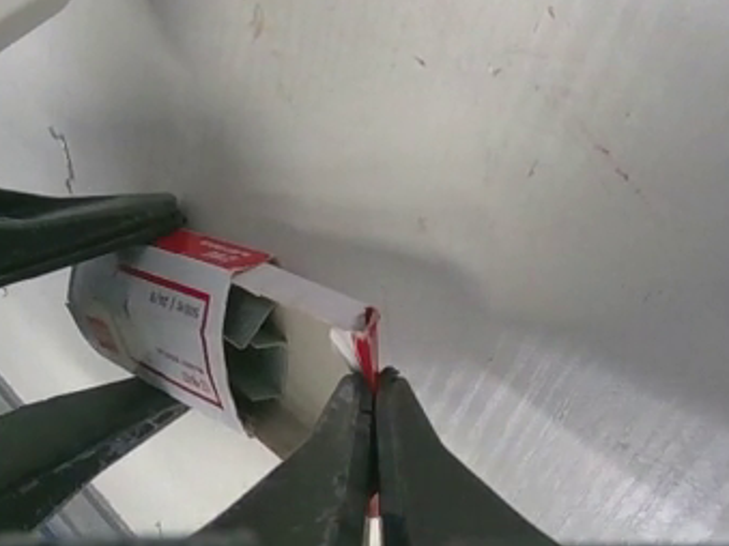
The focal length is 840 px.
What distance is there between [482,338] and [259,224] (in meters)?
0.062

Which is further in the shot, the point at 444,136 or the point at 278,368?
the point at 278,368

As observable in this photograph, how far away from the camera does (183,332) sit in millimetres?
176

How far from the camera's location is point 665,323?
0.424 ft

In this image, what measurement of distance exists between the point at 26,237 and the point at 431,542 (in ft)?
0.410

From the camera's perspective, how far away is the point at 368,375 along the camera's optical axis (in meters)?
0.139

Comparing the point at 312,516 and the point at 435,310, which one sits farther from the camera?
the point at 435,310

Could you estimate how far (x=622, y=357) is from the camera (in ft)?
0.447

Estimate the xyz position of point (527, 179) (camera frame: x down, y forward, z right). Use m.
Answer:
(-0.016, 0.139, 0.027)

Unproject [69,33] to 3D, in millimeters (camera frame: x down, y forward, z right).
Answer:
(-62, 221, -77)

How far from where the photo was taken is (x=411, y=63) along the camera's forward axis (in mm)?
149

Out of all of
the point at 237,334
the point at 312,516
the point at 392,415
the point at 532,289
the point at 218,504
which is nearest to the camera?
the point at 312,516

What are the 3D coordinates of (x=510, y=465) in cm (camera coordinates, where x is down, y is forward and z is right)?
(3.7, 16.0, 2.8)

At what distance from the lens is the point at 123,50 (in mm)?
207

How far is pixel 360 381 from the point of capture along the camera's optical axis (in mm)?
138

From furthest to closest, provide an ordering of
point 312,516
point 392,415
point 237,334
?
point 237,334 > point 392,415 > point 312,516

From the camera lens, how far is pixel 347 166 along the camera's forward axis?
166 millimetres

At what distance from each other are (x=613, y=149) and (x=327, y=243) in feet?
0.225

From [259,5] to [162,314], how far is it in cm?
6.8

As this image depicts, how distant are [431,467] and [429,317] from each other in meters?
0.066

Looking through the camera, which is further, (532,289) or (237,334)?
(237,334)

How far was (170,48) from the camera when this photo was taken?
0.194 metres

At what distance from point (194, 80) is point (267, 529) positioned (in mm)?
134
